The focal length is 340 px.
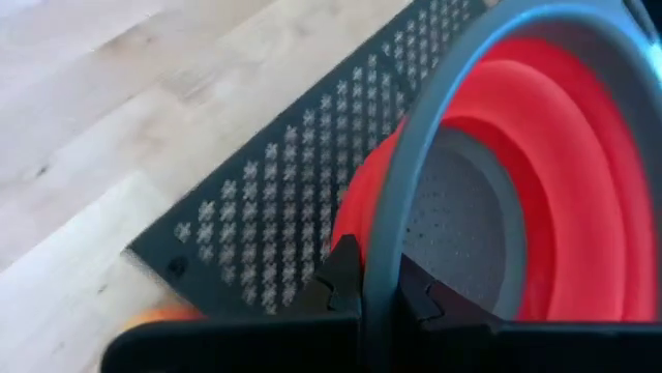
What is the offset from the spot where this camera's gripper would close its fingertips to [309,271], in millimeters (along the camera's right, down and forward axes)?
(-24, 29, 86)

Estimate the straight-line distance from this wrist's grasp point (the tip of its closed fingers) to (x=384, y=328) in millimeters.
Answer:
38

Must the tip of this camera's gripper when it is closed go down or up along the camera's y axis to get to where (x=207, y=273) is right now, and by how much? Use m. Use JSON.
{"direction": "down", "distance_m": 0.024}

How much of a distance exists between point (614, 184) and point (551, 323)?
0.161 m

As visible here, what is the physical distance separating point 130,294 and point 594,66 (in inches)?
13.15

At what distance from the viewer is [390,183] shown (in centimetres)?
7.5

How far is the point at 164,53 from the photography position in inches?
11.97

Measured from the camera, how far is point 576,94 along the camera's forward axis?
14.5 cm

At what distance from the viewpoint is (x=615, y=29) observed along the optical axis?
11.7 cm

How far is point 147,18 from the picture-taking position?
0.301 m

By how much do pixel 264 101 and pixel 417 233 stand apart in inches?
9.75

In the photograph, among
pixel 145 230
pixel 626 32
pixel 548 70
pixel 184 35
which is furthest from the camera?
pixel 184 35

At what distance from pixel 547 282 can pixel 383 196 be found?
0.449 ft

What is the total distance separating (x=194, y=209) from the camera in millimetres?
173

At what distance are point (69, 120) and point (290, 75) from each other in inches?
7.85

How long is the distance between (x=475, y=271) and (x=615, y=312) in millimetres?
63

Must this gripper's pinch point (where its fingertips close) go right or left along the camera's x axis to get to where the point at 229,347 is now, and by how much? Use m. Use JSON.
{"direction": "left", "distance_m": 0.021}

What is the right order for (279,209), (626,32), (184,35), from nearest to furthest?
1. (626,32)
2. (279,209)
3. (184,35)

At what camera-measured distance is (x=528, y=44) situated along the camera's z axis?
125 mm

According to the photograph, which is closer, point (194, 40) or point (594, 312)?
point (594, 312)

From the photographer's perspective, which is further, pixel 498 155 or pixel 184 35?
pixel 184 35

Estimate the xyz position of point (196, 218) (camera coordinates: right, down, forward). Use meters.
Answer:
(-0.071, 0.015, 0.173)

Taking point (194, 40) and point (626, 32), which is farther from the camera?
point (194, 40)

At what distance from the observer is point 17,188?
0.820 feet

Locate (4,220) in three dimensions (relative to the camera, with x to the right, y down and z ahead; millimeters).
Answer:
(-243, 22, 245)

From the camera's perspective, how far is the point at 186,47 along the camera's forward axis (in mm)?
313

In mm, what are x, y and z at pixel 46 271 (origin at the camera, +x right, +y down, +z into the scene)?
(-219, 62, 252)
